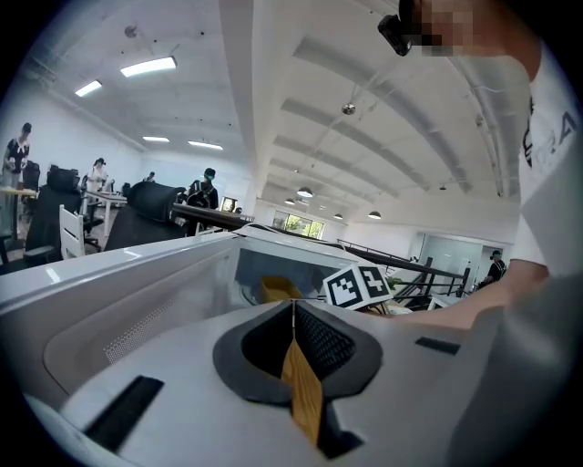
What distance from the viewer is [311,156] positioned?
14.433 feet

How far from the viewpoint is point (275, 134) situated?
380.5cm

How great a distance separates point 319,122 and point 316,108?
1.166 feet

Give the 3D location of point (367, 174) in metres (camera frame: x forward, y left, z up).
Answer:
(4.739, -2.870, 2.263)

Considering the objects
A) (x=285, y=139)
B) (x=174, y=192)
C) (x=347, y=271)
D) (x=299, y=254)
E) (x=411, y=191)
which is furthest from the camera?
(x=411, y=191)

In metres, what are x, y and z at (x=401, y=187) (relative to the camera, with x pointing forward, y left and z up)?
(4.660, -4.414, 1.870)

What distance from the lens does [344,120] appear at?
266.9 cm

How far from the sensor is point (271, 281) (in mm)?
493

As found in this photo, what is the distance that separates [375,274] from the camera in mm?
205

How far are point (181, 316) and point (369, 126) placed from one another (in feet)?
13.449

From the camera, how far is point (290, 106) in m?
2.564

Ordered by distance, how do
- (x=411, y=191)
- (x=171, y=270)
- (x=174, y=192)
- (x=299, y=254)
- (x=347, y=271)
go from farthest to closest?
1. (x=411, y=191)
2. (x=174, y=192)
3. (x=299, y=254)
4. (x=347, y=271)
5. (x=171, y=270)

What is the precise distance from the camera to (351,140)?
10.683 ft

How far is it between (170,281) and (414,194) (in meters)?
6.935

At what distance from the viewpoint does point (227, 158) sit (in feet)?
14.812

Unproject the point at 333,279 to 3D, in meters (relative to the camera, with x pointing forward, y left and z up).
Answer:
(0.221, -0.068, -0.078)

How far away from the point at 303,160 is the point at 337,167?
132.1 cm

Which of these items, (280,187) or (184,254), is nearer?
(184,254)

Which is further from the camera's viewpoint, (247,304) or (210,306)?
(247,304)

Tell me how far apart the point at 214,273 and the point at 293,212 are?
19.924ft

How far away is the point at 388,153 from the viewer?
3.213 meters

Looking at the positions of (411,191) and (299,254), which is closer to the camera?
(299,254)

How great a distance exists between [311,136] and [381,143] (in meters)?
2.003
